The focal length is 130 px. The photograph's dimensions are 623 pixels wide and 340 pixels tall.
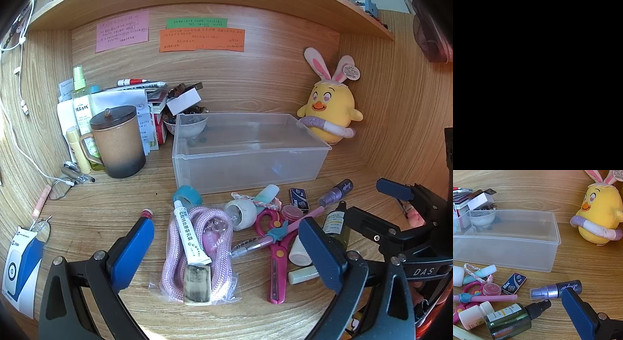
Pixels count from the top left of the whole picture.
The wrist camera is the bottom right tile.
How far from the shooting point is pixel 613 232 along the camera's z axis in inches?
10.77

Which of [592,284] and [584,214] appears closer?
[592,284]

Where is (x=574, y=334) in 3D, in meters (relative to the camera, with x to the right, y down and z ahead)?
(0.062, 0.116, 0.160)

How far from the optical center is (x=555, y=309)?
0.642 ft

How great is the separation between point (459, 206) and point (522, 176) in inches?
9.19

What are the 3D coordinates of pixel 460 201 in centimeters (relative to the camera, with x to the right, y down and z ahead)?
(-23.5, -17.2, 32.2)

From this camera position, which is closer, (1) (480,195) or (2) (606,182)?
(2) (606,182)

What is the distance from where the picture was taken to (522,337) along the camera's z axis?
5.98 inches

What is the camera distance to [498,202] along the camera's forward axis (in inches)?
16.88

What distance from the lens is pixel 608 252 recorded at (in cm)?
34.0

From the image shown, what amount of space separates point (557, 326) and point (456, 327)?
148mm

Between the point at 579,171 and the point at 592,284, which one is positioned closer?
the point at 592,284

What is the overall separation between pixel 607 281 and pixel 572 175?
33.5cm

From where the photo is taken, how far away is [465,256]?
9.80 inches

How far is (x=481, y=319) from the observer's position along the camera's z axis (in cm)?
14.7

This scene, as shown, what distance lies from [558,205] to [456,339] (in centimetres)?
46.2

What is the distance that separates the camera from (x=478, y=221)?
361mm
